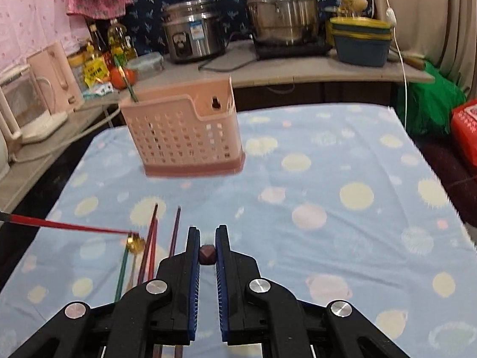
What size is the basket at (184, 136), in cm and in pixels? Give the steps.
Actual size ≈ 16.4 cm
Opposite edges: (174, 84), (191, 176)
Size in the image = √((191 − 174)² + (176 − 84)²) = 94 px
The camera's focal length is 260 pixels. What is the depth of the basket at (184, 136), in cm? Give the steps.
Distance from the camera = focal length × actual size ÷ size in the image = 260 × 16.4 ÷ 94 = 45.4 cm
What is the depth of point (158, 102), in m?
0.384
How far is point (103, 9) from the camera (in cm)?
108.6
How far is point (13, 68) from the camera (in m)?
0.746
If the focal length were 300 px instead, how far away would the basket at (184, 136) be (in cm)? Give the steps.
Distance from the camera = focal length × actual size ÷ size in the image = 300 × 16.4 ÷ 94 = 52.3 cm
